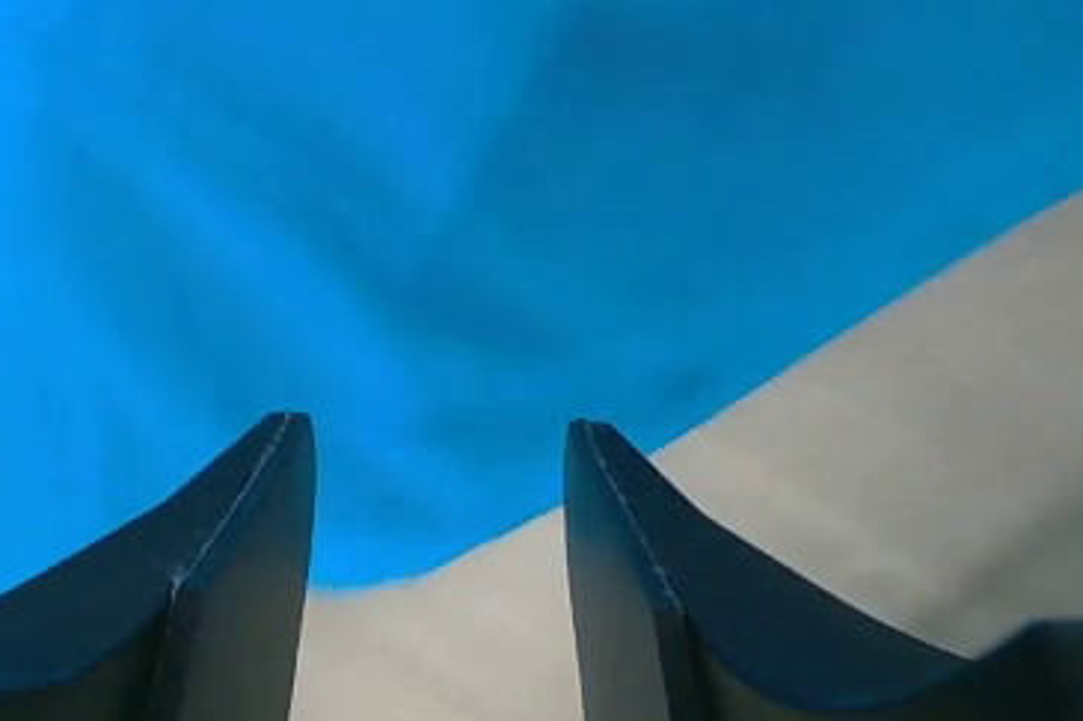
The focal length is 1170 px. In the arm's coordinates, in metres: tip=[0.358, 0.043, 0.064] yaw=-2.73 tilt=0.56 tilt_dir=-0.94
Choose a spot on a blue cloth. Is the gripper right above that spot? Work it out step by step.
Blue cloth: pixel (90, 31)
Going straight down, the gripper lands at: (477, 321)
Offset right in the image ≈ -0.063 m
Offset up in the image ≈ 0.045 m
Image right, in the arm's axes = (cos(yaw), sin(yaw)) = (cos(-2.73), sin(-2.73)) = (-0.916, -0.400)
Image up, in the arm's axes = (-sin(yaw), cos(yaw)) = (0.400, -0.916)
Move = offset right × image right + offset up × image up = -0.063 × (-0.916, -0.400) + 0.045 × (0.400, -0.916) = (0.076, -0.016) m
Target = tip + move = (0.358, 0.043) + (0.076, -0.016) = (0.434, 0.027) m
Length of the move = √(0.076² + (-0.016)²) = 0.078 m
Lined up (within 0.02 m)? 0.078 ≥ 0.02, so no
